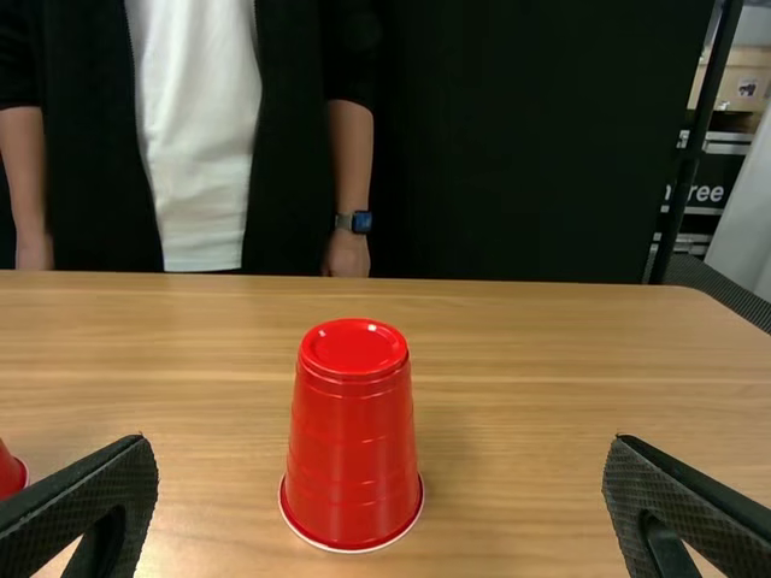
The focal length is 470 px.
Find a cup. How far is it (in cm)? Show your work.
Location: (352, 484)
Endpoints: (351, 319), (351, 552)
Size in pixels = 552 - 319 = 233 px
Real size ~ 13.5 cm
Depth = focal length * real size / size in pixels = 470 * 13.5 / 233 = 27.2 cm
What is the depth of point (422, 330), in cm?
51.1
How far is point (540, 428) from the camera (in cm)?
37.1
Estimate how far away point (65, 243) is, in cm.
67.0
